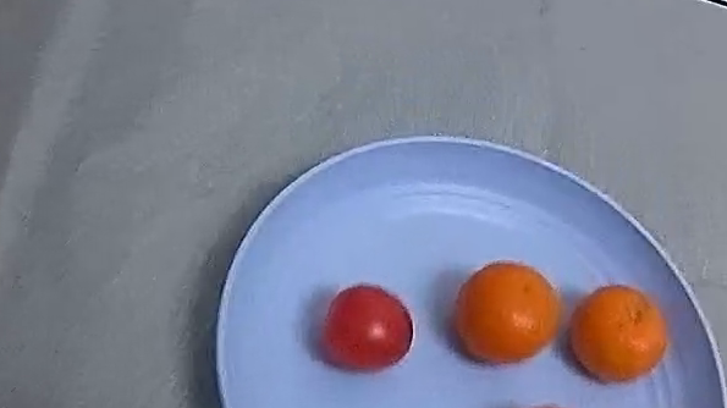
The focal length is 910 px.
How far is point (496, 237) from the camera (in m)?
0.360
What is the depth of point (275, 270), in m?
0.328
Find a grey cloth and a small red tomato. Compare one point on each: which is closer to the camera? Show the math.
Grey cloth: pixel (95, 62), depth ≈ 38.7 cm
Small red tomato: pixel (368, 326), depth ≈ 31.1 cm
Depths: 31.1 < 38.7
Closer to the camera: small red tomato
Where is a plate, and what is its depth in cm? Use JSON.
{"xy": [408, 216], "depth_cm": 35.6}
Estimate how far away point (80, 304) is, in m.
0.324
